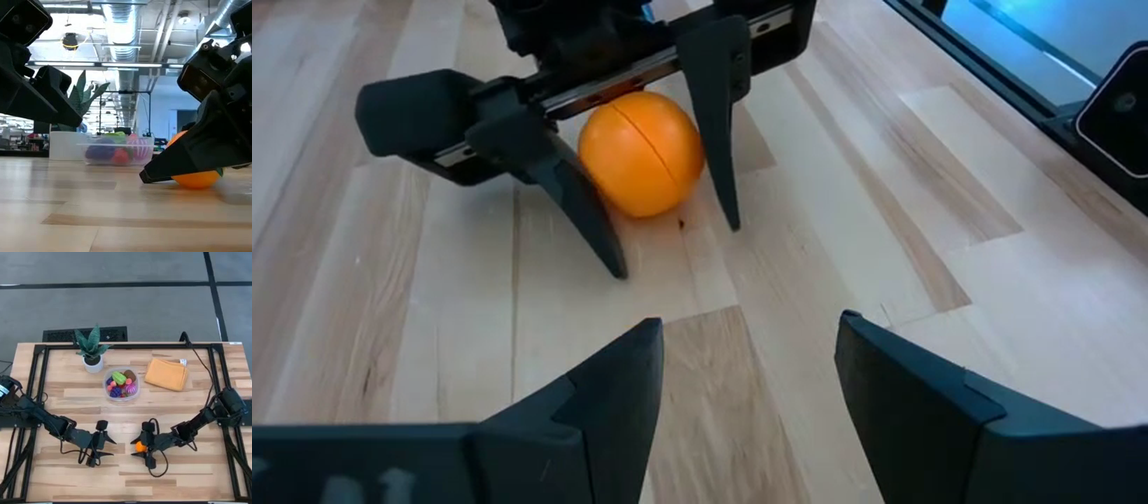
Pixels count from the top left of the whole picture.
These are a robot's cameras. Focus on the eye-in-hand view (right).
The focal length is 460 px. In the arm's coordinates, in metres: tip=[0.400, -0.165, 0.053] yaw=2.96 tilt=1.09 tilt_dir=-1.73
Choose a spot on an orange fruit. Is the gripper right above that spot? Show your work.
Orange fruit: at (641, 152)
Spot straight below the gripper: (741, 435)
Gap right in the picture: about -0.035 m
Gap up in the picture: about 0.091 m
Picture right, in the arm's axes = (cos(yaw), sin(yaw)) = (cos(2.96), sin(2.96)) = (-0.984, 0.181)
Picture up, in the arm's axes = (-sin(yaw), cos(yaw)) = (-0.181, -0.984)
Move = gap right * picture right + gap up * picture up = -0.035 * (-0.984, 0.181) + 0.091 * (-0.181, -0.984) = (0.018, -0.096) m
Goal = tip + move = (0.400, -0.165) + (0.018, -0.096) = (0.418, -0.261) m
Length of the move = sqrt(0.018^2 + (-0.096)^2) = 0.098 m
Lined up (within 0.02 m)? 0.098 >= 0.02, so no
